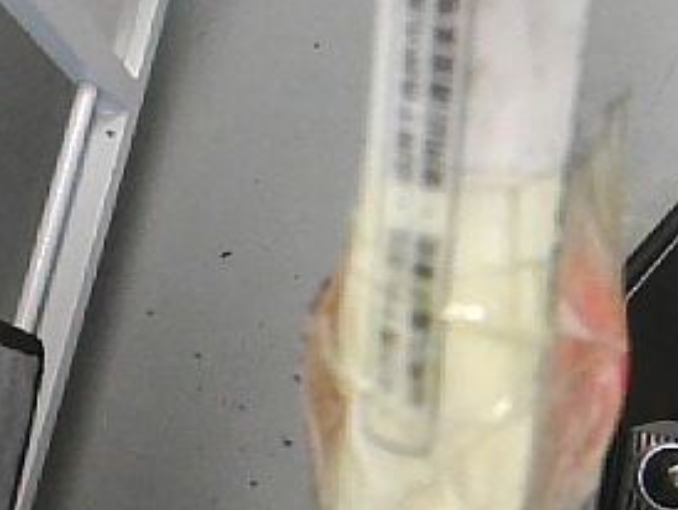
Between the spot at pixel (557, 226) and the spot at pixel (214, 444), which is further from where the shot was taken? spot at pixel (214, 444)
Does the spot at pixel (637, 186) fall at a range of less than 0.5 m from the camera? no
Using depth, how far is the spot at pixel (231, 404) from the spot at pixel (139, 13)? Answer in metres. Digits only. 0.450
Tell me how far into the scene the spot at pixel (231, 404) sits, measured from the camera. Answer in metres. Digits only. 1.055
